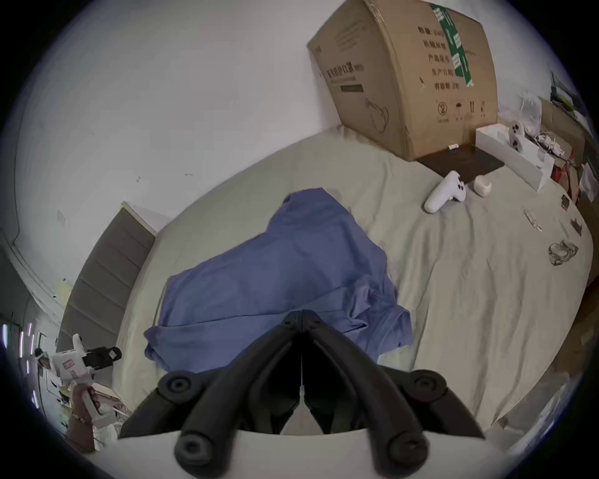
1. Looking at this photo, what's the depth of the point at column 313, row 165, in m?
0.596m
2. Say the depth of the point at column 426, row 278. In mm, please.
223mm
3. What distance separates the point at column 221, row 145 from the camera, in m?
0.821m
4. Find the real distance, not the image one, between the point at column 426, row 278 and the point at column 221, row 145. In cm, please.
104.0cm
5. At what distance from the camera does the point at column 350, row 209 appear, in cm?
38.3cm
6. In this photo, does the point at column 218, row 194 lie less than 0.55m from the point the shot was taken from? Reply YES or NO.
NO
